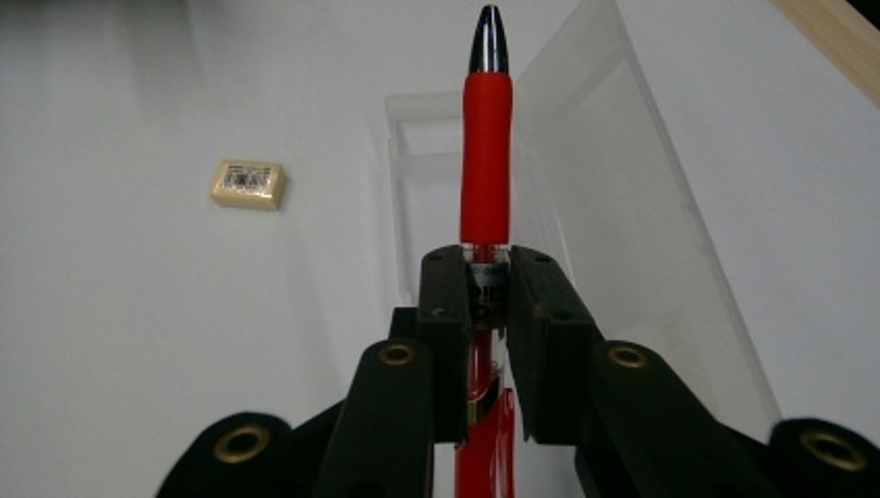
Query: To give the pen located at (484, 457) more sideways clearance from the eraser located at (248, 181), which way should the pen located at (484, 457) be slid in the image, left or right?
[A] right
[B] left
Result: A
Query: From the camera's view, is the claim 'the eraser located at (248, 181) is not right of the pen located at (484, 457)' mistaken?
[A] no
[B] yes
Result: A
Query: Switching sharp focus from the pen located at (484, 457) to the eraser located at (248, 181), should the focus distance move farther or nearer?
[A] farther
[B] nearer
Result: A
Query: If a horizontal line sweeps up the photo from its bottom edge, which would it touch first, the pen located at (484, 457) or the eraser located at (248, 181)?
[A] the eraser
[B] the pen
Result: B
